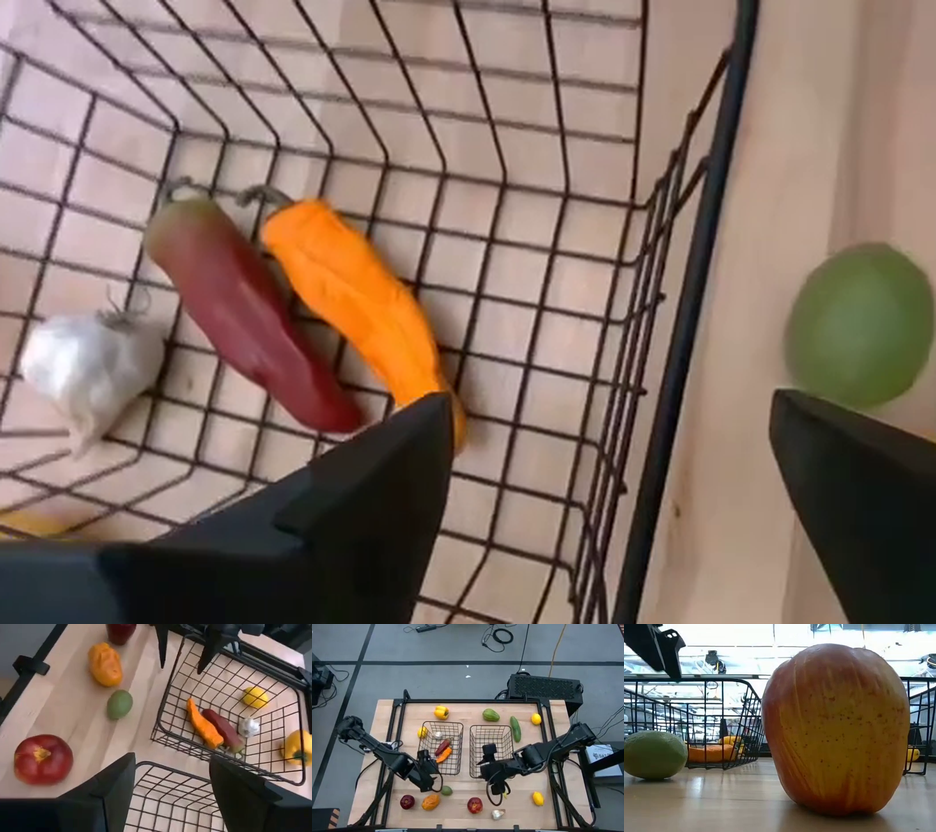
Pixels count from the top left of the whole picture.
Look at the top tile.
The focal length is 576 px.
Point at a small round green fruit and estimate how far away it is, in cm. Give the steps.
Location: (860, 326)
Opposite edges: (797, 298), (930, 351)
Size in pixels = √((930 - 797)² + (351 - 298)²) = 143 px
True size ≈ 4.6 cm
Distance from the camera = focal length · true size / size in pixels = 576 · 4.6 / 143 = 18.5 cm
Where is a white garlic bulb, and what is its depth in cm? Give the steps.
Location: (82, 370)
Opposite edges: (45, 320), (130, 403)
Size in pixels = √((130 - 45)² + (403 - 320)²) = 119 px
True size ≈ 4.8 cm
Distance from the camera = focal length · true size / size in pixels = 576 · 4.8 / 119 = 23.2 cm
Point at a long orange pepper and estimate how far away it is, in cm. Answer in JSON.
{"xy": [354, 297], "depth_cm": 22.6}
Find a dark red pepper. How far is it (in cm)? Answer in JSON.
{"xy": [245, 310], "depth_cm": 23.1}
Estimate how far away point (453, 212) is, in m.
0.259
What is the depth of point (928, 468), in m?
0.071
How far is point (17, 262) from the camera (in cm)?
28.7
